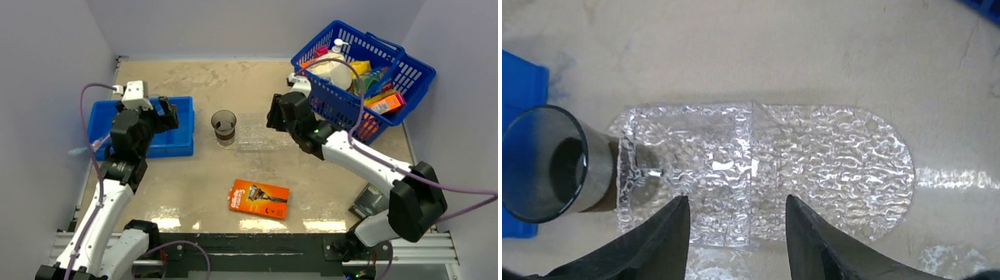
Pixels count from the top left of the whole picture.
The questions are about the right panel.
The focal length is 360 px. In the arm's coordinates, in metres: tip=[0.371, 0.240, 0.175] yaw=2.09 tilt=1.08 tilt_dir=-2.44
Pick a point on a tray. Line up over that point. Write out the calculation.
Tray: at (824, 165)
Going straight down, the gripper lands at: (797, 214)
Offset right in the picture ~ 0.024 m
Offset up in the picture ~ 0.039 m
Picture right, in the arm's axes = (cos(yaw), sin(yaw)) = (cos(2.09), sin(2.09)) = (-0.496, 0.868)
Picture up, in the arm's axes = (-sin(yaw), cos(yaw)) = (-0.868, -0.496)
Move = offset right * picture right + offset up * picture up = 0.024 * (-0.496, 0.868) + 0.039 * (-0.868, -0.496) = (-0.046, 0.001) m
Target = tip + move = (0.371, 0.240) + (-0.046, 0.001) = (0.325, 0.241) m
Distance to move = sqrt((-0.046)**2 + 0.001**2) = 0.046 m
Lined up before moving (within 0.02 m)? 0.046 >= 0.02, so no
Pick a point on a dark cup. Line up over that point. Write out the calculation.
Dark cup: at (546, 175)
Going straight down, the gripper lands at: (797, 214)
Offset right in the picture ~ -0.190 m
Offset up in the picture ~ 0.029 m
Picture right, in the arm's axes = (cos(yaw), sin(yaw)) = (cos(2.09), sin(2.09)) = (-0.496, 0.868)
Picture up, in the arm's axes = (-sin(yaw), cos(yaw)) = (-0.868, -0.496)
Move = offset right * picture right + offset up * picture up = -0.190 * (-0.496, 0.868) + 0.029 * (-0.868, -0.496) = (0.069, -0.179) m
Target = tip + move = (0.371, 0.240) + (0.069, -0.179) = (0.440, 0.061) m
Distance to move = sqrt(0.069**2 + (-0.179)**2) = 0.192 m
Lined up before moving (within 0.02 m)? 0.192 >= 0.02, so no
